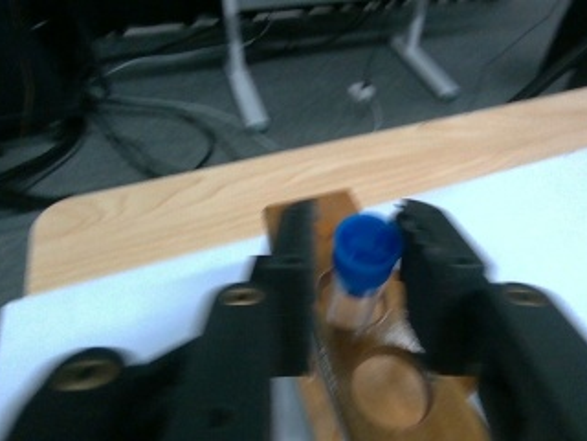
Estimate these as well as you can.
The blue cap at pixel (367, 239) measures 0.6 in across.
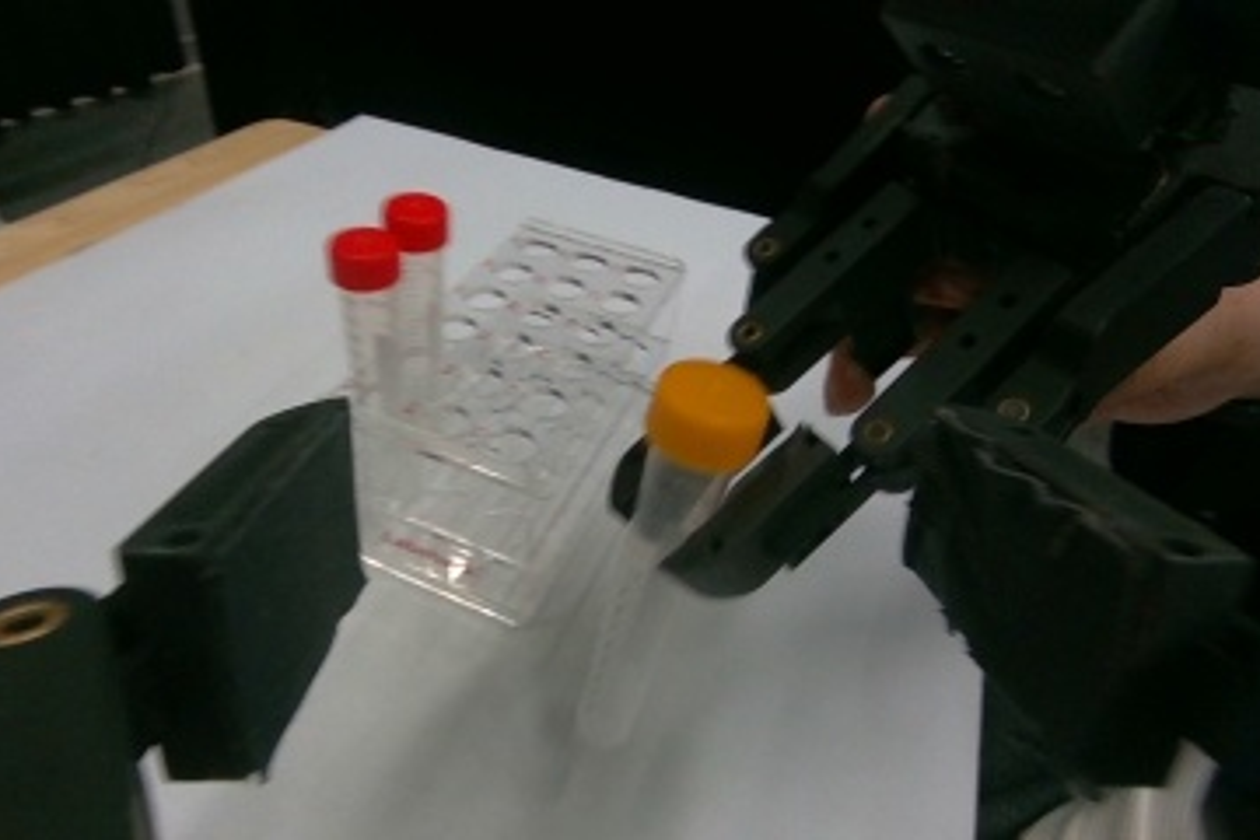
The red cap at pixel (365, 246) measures 0.7 in across.
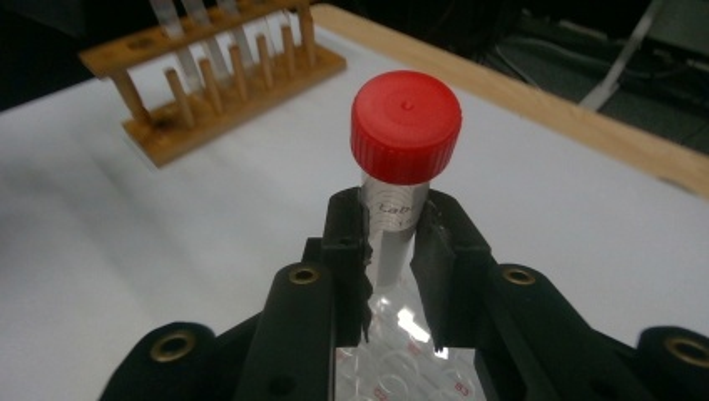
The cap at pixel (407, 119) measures 0.6 in across.
